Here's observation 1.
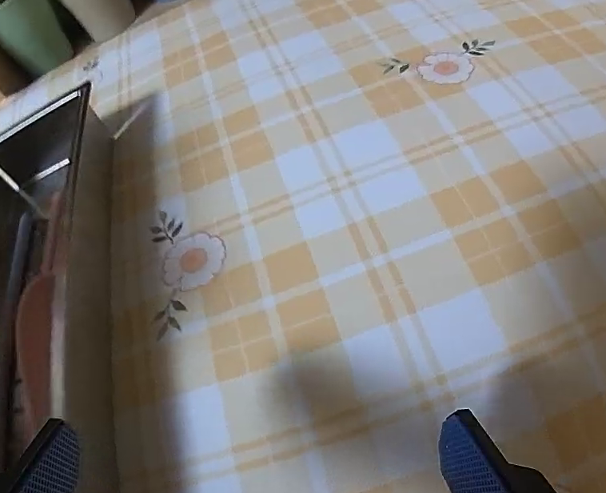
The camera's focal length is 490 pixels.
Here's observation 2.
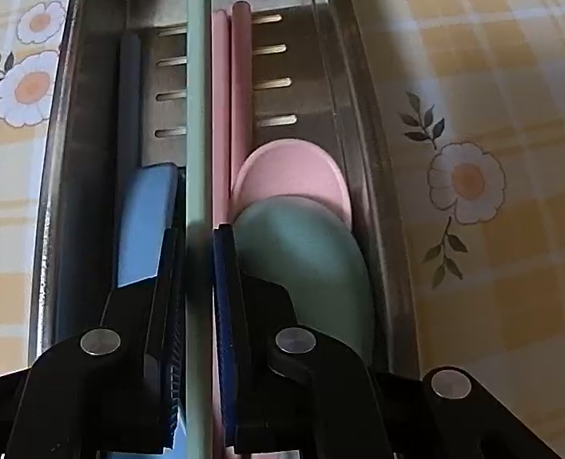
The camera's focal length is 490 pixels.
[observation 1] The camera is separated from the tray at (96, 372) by 179 mm.
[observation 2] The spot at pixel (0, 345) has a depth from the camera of 154 mm.
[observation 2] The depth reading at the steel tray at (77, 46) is 144 mm.
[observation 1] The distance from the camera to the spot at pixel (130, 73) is 333 mm.
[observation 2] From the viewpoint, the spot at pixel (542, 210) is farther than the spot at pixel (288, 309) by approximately 63 mm.
